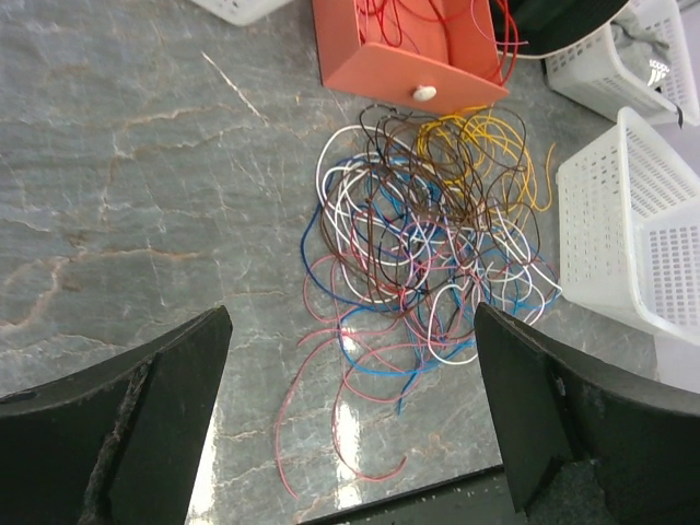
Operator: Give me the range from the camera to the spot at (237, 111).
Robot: Approximately 317 millimeters.
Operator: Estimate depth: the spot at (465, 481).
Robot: Approximately 395 millimeters.
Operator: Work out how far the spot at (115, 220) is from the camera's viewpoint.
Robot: Approximately 256 millimeters.
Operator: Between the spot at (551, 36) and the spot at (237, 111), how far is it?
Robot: Approximately 381 millimeters.
